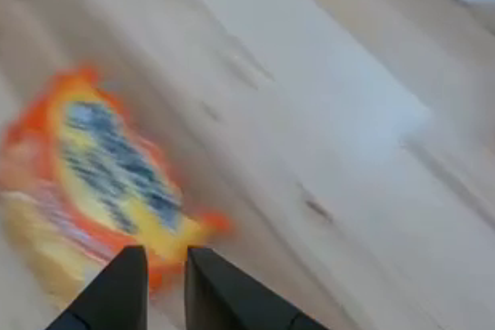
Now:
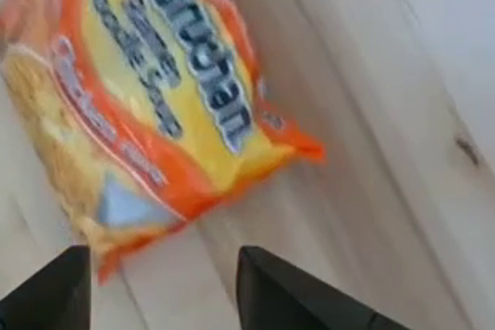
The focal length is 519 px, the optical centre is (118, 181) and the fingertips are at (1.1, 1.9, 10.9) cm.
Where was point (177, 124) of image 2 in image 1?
[132, 224]
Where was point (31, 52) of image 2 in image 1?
[22, 195]
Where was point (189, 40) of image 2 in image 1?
[132, 170]
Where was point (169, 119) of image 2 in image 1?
[126, 222]
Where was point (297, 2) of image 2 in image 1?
[193, 137]
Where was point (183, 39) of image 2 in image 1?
[127, 170]
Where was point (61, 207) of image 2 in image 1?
[53, 306]
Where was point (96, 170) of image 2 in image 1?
[80, 270]
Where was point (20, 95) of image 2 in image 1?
[15, 228]
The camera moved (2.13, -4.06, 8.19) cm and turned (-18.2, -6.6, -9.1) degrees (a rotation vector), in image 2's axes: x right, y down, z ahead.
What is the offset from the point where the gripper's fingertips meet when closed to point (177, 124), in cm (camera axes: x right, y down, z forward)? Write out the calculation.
Same point in image 1: (132, 224)
Lens distortion: small
With the camera's turn undone = (132, 224) rotated by (18.2, 6.6, 9.1) degrees = (200, 64)
Parallax in y = 64 − 124 = -60 px
Pixels from centre = 64 − 181 = -117 px
Depth = (focal length × move down − pixels from centre × move ahead) ÷ parallax = (519 × (-4.06) − (-117) × 8.19) ÷ (-60) = (-2107.14 − (-958.23)) ÷ (-60) = -1148.91 ÷ (-60) = 19.1 cm
Right of the camera = (x − centre x) × depth ÷ focal length = (177 − 118) × 19.1 ÷ 519 = 2.2 cm
Down from the camera = (y − centre y) × depth ÷ focal length = (124 − 181) × 19.1 ÷ 519 = -2.1 cm
From the fingertips = (right, down, depth) − fingertips = (2.2, -2.1, 19.1) − (1.1, 1.9, 10.9) = (1.1, -4.0, 8.2) cm
Between the fingers? no
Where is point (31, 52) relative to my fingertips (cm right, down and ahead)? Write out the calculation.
Same point in image 1: (22, 195)
Lens distortion: small
With the camera's turn undone = (22, 195) rotated by (18.2, 6.6, 9.1) degrees = (92, 16)
Parallax in x = 92 − 31 = 61 px
Pixels from centre = 92 − 118 = -26 px
Depth = (focal length × move right − pixels from centre × move ahead) ÷ parallax = (519 × 2.13 − (-26) × 8.19) ÷ 61 = (1105.47 − (-212.94)) ÷ 61 = 1318.41 ÷ 61 = 21.6 cm
Right of the camera = (x − centre x) × depth ÷ focal length = (31 − 118) × 21.6 ÷ 519 = -3.6 cm
Down from the camera = (y − centre y) × depth ÷ focal length = (52 − 181) × 21.6 ÷ 519 = -5.4 cm
From the fingertips = (right, down, depth) − fingertips = (-3.6, -5.4, 21.6) − (1.1, 1.9, 10.9) = (-4.7, -7.3, 10.7) cm
Between the fingers? no
